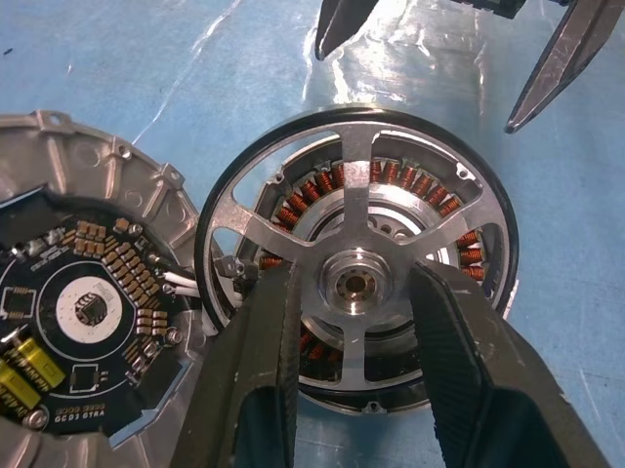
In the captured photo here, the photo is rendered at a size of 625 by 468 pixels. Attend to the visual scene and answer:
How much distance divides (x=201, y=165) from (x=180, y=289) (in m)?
0.097

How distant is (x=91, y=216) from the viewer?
0.098 metres

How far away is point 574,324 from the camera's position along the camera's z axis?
0.161m

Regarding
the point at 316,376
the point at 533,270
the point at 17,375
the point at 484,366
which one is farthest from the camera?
the point at 533,270

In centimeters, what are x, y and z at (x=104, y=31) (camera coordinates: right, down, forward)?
(-12.9, -12.7, 23.5)

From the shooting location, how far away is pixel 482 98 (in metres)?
0.228

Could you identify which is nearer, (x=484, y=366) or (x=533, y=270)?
(x=484, y=366)

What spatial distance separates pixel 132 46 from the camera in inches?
9.07

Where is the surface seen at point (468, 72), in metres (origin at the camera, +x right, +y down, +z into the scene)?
(0.098, -0.103, 0.239)

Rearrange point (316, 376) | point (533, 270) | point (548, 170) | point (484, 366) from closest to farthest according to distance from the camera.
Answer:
point (484, 366) < point (316, 376) < point (533, 270) < point (548, 170)

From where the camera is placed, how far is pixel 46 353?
0.091 meters

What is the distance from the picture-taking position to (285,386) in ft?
0.202

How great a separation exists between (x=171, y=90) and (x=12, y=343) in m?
0.168

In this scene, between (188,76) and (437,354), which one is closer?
(437,354)

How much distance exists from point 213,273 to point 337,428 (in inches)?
3.08

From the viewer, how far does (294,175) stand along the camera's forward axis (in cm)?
11.7

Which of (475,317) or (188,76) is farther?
(188,76)

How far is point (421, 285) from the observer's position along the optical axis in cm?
8.5

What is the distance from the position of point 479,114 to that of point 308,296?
180 mm

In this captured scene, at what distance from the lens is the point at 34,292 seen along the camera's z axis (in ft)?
0.298

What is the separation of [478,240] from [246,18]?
0.736 feet

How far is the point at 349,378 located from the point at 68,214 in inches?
3.32

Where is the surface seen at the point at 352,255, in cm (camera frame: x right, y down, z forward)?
(1.0, 0.5, 9.3)
